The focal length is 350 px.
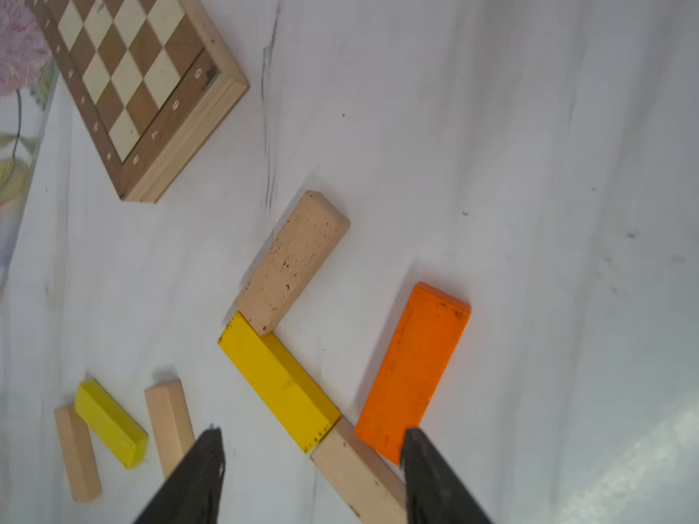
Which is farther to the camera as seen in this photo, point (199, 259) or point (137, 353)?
point (137, 353)

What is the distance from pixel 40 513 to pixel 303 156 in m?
0.509

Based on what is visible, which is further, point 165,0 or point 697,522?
point 165,0

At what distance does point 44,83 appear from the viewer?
13.15 inches

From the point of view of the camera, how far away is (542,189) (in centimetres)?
17.1

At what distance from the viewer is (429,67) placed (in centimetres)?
18.2

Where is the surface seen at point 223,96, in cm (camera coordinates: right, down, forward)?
(-8.0, -9.8, 21.3)

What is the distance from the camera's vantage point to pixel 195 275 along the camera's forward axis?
0.255 m

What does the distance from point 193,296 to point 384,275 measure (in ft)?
0.492

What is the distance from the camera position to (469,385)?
0.192 metres

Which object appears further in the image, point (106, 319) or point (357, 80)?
point (106, 319)

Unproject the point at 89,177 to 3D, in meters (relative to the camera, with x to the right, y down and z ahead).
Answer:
(-0.236, -0.071, 0.294)

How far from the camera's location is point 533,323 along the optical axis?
17.8cm

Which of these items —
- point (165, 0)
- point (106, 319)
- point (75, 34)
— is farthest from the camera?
point (106, 319)

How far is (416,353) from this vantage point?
186mm

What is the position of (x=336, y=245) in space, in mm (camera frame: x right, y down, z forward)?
(-9, -10, 210)

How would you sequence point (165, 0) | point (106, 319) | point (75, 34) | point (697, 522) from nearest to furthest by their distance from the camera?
1. point (697, 522)
2. point (165, 0)
3. point (75, 34)
4. point (106, 319)

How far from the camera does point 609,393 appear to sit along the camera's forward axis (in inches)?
6.74

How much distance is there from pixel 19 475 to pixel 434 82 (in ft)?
1.971

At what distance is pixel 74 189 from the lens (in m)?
0.304

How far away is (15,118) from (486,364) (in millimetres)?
485

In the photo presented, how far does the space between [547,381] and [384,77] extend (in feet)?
0.531

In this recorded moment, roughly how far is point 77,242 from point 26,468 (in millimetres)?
296
